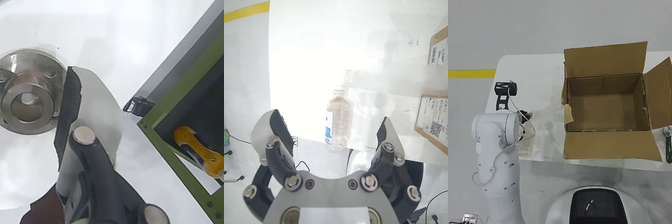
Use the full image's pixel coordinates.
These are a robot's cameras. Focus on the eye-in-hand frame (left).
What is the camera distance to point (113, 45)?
14.2 centimetres

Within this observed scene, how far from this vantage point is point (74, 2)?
124 mm

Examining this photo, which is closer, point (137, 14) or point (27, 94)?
point (27, 94)

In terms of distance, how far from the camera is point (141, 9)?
0.448 ft

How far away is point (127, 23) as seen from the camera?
138mm

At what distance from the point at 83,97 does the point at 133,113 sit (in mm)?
723

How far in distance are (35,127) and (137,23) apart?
8.5cm

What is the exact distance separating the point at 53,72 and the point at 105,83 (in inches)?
1.45

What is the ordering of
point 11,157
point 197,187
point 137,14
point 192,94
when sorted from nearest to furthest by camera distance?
point 137,14 < point 11,157 < point 197,187 < point 192,94

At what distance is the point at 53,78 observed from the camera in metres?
0.13

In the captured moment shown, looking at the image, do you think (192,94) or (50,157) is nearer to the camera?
(50,157)

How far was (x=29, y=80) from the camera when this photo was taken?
0.12m

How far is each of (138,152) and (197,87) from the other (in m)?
0.35

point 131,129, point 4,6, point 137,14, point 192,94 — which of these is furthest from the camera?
point 131,129

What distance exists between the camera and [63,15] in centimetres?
12.5

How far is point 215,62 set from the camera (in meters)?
0.73

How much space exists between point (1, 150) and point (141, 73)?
11.2cm

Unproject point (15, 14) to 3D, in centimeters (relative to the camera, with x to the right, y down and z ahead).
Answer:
(-5.4, -5.5, 11.7)

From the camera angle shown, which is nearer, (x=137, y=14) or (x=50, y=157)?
(x=137, y=14)

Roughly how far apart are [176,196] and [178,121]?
1.608 feet

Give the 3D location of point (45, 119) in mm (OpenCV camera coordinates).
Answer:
(-37, 6, 125)

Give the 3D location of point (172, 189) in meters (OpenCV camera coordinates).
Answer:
(0.240, 0.332, 1.125)

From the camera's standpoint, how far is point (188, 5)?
0.470ft
